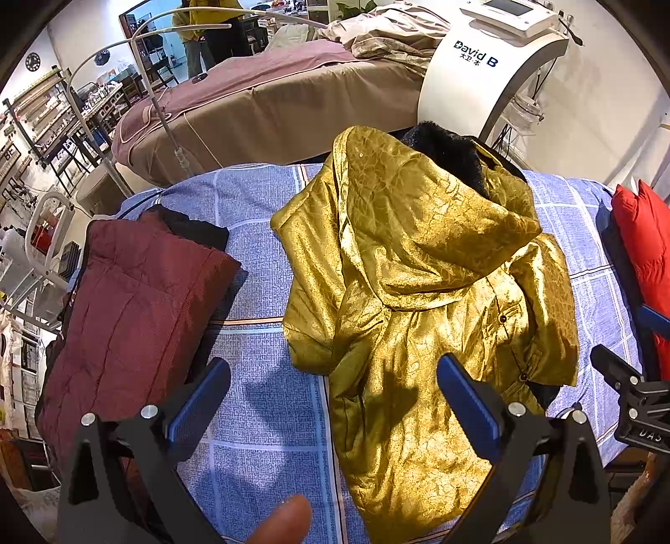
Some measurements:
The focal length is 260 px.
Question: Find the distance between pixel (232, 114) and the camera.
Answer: Pixel (232, 114) sits about 83.1 cm away.

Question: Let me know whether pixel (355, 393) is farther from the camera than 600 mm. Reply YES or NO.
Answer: NO.

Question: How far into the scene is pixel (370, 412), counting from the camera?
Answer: I'd say 24.5 cm.

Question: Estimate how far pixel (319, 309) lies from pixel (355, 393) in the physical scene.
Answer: Roughly 10.3 cm in a straight line.

